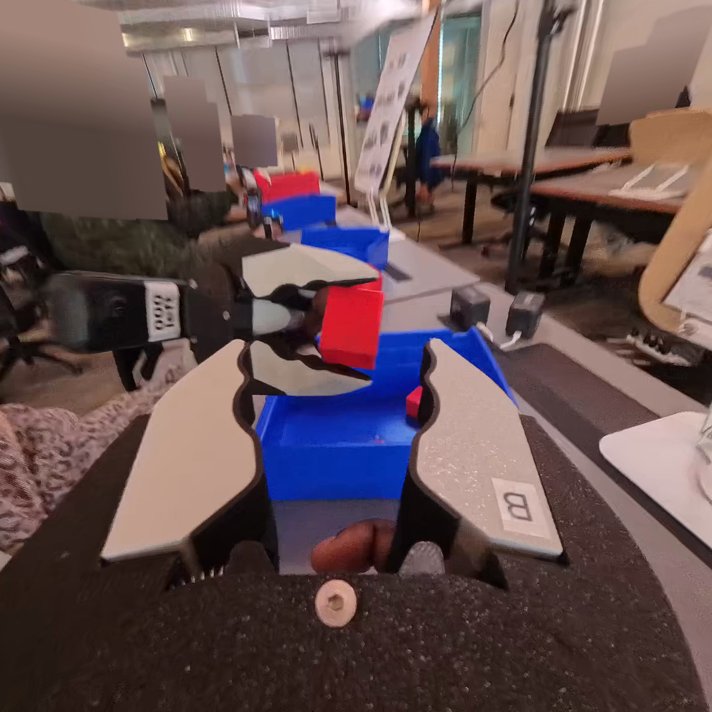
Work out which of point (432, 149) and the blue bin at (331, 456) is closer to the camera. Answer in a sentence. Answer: Looking at point (432, 149) and the blue bin at (331, 456), the camera sits closer to the blue bin at (331, 456).
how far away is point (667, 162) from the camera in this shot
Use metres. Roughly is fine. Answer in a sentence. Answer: From the viewpoint of this photo, point (667, 162) is 1.6 metres away.
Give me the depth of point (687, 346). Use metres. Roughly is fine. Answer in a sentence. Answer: The image puts point (687, 346) at a depth of 1.6 metres.
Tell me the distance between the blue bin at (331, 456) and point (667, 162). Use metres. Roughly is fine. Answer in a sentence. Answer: The distance from the blue bin at (331, 456) to point (667, 162) is 2.1 metres.
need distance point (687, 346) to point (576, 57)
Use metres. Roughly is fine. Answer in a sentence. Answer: In the real scene, point (687, 346) and point (576, 57) are separated by 5.0 metres, point to point.
